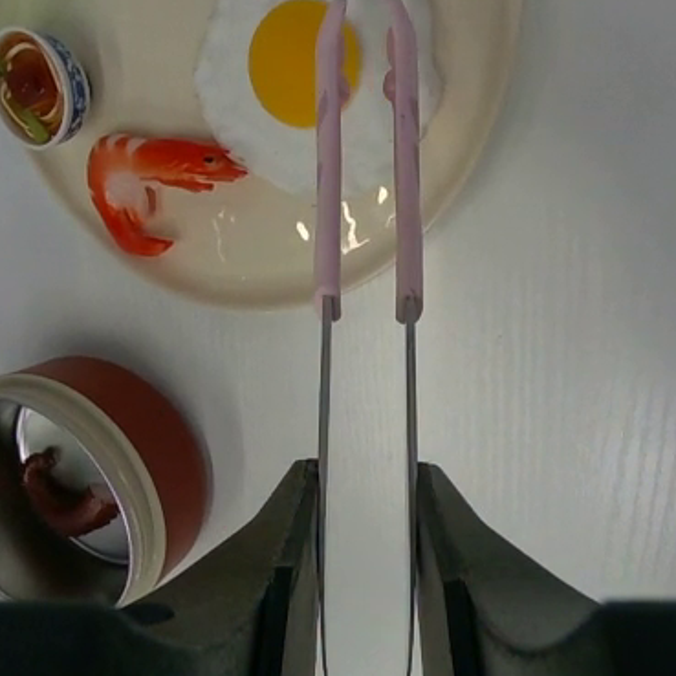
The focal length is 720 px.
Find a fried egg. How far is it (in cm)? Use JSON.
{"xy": [253, 72], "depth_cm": 24.3}
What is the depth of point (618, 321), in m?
0.240
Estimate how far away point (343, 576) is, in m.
0.319
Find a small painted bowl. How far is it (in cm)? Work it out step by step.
Pixel: (30, 63)
Opposite edges: (9, 28), (65, 140)
Size in the image = √((65 - 9)² + (140 - 28)²) = 125 px
True size ≈ 4.3 cm
Depth = focal length × true size / size in the image = 720 × 4.3 / 125 = 24.8 cm
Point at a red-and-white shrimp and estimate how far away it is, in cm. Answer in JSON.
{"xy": [127, 167], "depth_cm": 26.8}
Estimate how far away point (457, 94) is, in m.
0.223
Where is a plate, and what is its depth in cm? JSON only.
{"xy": [127, 2], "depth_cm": 26.0}
